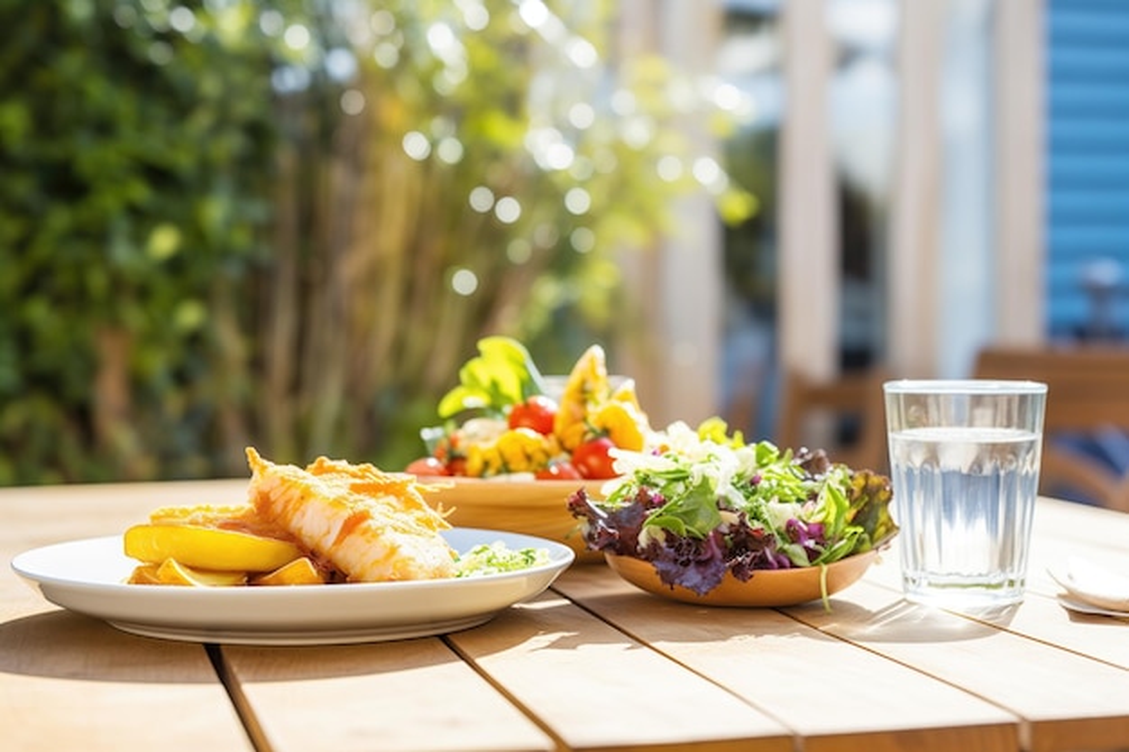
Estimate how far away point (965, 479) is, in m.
1.26
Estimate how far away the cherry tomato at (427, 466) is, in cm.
141.9
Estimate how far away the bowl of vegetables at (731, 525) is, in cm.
124.7
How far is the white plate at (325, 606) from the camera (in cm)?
112.9
